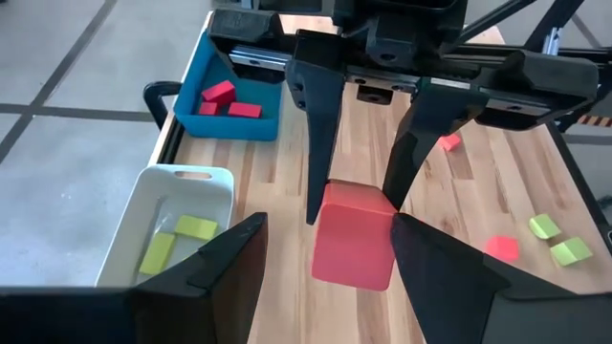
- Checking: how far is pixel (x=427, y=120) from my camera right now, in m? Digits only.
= 0.160
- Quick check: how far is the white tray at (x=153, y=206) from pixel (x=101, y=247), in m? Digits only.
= 1.070
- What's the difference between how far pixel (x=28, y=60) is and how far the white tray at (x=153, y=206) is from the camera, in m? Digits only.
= 1.516
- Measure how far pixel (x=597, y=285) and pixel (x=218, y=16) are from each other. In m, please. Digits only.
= 0.608
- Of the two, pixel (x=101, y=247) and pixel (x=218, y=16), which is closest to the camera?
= pixel (x=218, y=16)
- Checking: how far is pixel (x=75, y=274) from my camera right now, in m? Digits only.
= 1.248
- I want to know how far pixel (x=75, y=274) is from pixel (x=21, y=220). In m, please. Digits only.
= 0.420
